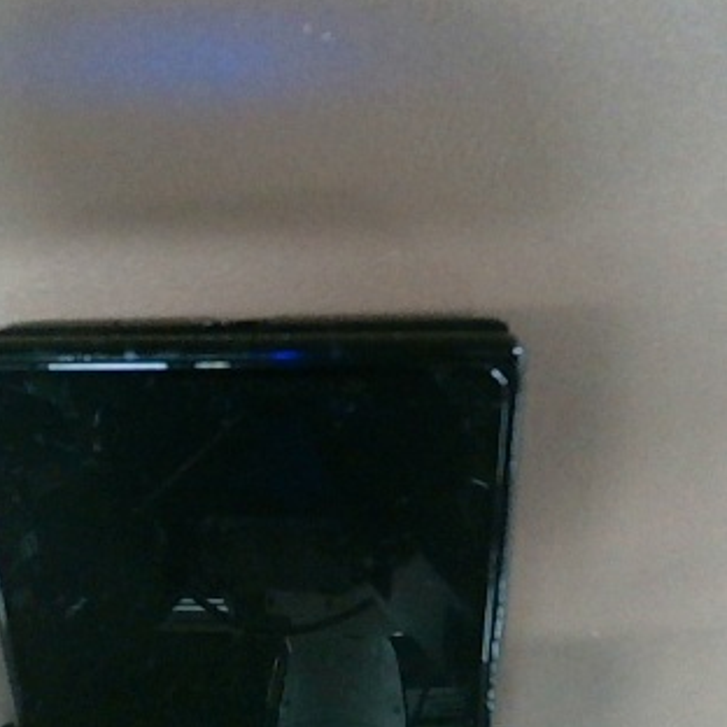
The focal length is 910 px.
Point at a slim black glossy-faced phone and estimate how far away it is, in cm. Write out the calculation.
Location: (245, 516)
Edges: (8, 655), (495, 655)
Size in pixels = 495 - 8 = 487 px
Physical size: about 6.6 cm
Distance from the camera = focal length * physical size / size in pixels = 910 * 6.6 / 487 = 12.3 cm
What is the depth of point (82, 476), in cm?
11.2
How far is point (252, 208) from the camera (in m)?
0.111
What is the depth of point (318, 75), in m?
0.105
